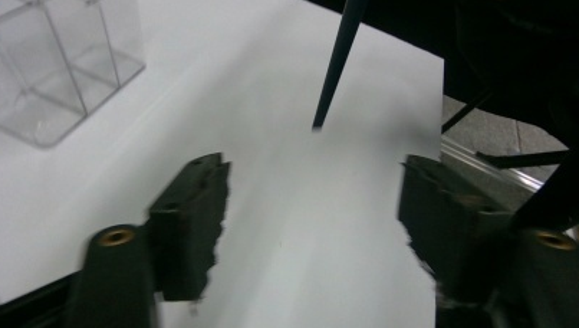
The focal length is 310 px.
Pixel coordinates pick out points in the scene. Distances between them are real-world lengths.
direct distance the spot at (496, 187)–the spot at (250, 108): 49.4 inches.
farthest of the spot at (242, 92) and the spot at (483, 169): The spot at (483, 169).
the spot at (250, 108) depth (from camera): 12.3 inches.
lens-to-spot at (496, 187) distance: 48.2 inches.
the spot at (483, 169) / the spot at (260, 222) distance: 51.5 inches.
